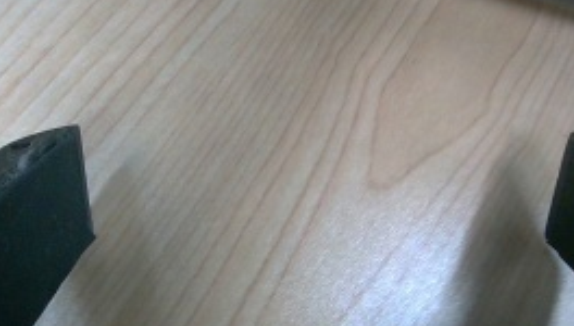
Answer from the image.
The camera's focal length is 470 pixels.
Operator: distance camera the spot at pixel <555, 229>
a) 2.6 cm b) 4.9 cm c) 1.4 cm d) 9.1 cm
Robot: d) 9.1 cm
Operator: Measure how far the spot at pixel <164, 227> and the spot at pixel <448, 83> are from each other.
a) 56.5 cm b) 14.4 cm c) 7.3 cm d) 28.5 cm
Robot: c) 7.3 cm
Operator: Of the two, the spot at pixel <77, 129> and the spot at pixel <448, 83>, which one is farther back?
a) the spot at pixel <77, 129> b) the spot at pixel <448, 83>
Robot: b) the spot at pixel <448, 83>
Operator: Tell me how far into the scene the spot at pixel <327, 103> sits, measured from the camera.
a) 10.8 cm b) 3.4 cm c) 19.4 cm d) 6.0 cm
Robot: a) 10.8 cm
Operator: Distance, the spot at pixel <248, 209> to the spot at pixel <216, 92>?
a) 2.8 cm b) 4.5 cm
Robot: a) 2.8 cm
Operator: Distance of the spot at pixel <216, 92> from the lens?
a) 2.9 cm b) 10.7 cm c) 5.6 cm
Robot: b) 10.7 cm
